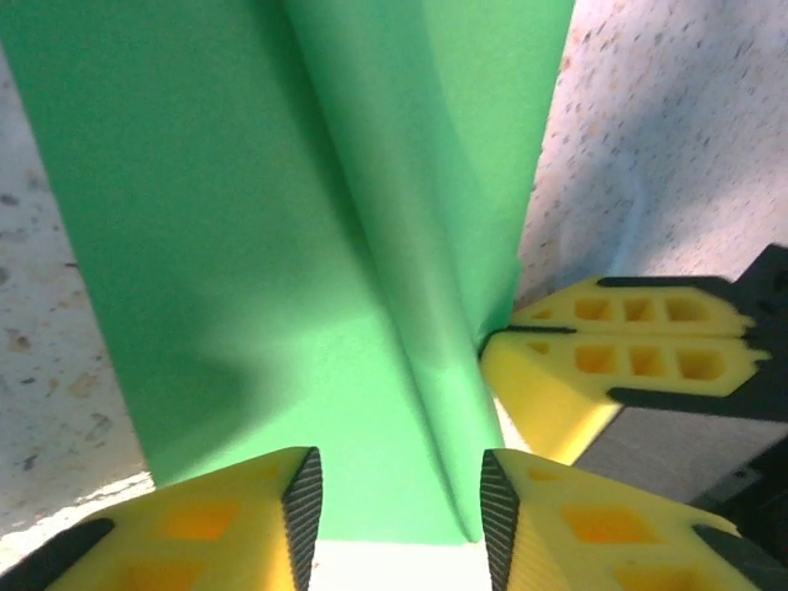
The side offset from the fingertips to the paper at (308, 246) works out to 17mm to the left.
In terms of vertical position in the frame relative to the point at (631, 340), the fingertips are further down.
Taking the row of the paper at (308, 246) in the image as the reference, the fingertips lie below it.
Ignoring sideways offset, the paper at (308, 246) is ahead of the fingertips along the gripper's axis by 15mm.
